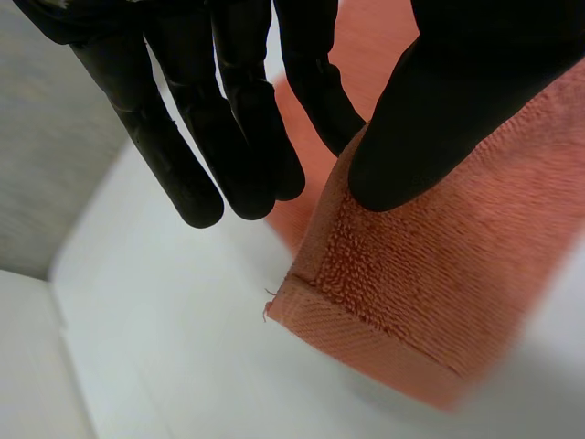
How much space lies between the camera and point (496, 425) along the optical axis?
0.170m

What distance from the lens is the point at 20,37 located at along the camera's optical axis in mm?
467

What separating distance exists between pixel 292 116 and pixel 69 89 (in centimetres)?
37.5

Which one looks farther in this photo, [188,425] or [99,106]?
[99,106]

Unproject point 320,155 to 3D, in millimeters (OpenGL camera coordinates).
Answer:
(23, 59, -312)

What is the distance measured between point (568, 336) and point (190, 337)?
0.271 meters

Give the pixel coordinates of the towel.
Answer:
(430, 303)

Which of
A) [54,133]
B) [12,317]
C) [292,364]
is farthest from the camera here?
[54,133]

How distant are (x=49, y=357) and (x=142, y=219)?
187 mm

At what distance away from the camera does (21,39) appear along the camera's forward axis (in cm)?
46.9

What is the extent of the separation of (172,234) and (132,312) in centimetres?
9.3

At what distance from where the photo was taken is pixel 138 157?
543 millimetres

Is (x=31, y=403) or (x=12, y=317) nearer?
(x=31, y=403)

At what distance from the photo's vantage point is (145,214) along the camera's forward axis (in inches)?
17.90

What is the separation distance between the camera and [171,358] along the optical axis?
32.3 cm

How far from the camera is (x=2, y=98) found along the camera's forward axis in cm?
47.7

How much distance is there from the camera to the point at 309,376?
0.782ft

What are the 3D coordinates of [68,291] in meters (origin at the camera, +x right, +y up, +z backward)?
(-0.322, -0.098, -0.509)
